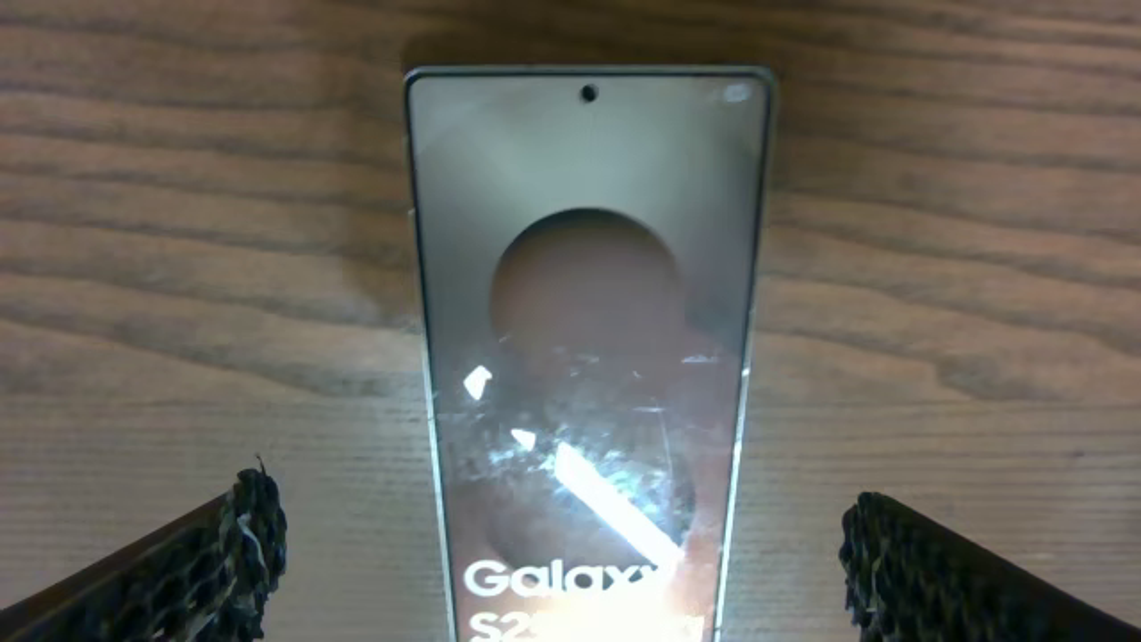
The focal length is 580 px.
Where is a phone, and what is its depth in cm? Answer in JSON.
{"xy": [589, 166], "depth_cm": 12.3}
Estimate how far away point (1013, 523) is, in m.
0.172
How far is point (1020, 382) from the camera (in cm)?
15.6
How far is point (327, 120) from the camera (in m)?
0.126
